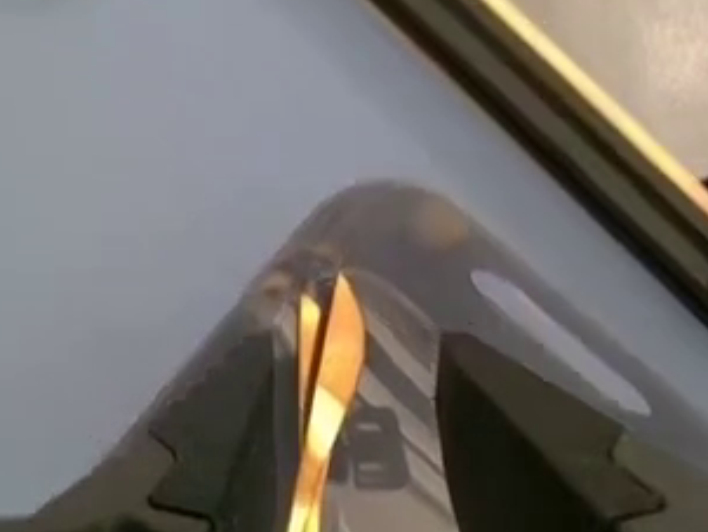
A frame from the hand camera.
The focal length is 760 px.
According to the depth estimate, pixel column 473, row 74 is 26.9 cm from the camera.
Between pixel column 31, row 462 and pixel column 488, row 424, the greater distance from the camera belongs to pixel column 31, row 462.
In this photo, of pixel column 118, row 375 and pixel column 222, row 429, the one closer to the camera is pixel column 222, row 429.
